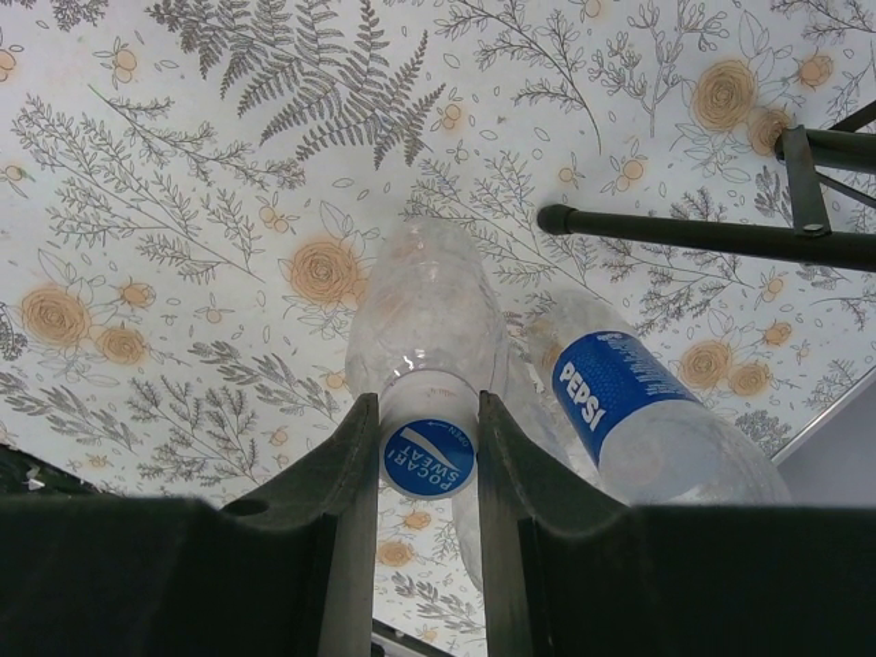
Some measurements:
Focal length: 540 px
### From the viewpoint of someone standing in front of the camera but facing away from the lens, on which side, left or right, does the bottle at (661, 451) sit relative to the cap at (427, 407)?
right

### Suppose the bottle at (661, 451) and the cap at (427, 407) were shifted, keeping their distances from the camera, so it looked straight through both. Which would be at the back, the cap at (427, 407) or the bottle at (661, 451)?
the bottle

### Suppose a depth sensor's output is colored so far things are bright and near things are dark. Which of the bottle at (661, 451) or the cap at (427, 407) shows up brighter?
the bottle

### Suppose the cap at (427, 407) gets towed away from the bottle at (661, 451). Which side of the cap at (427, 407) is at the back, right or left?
right

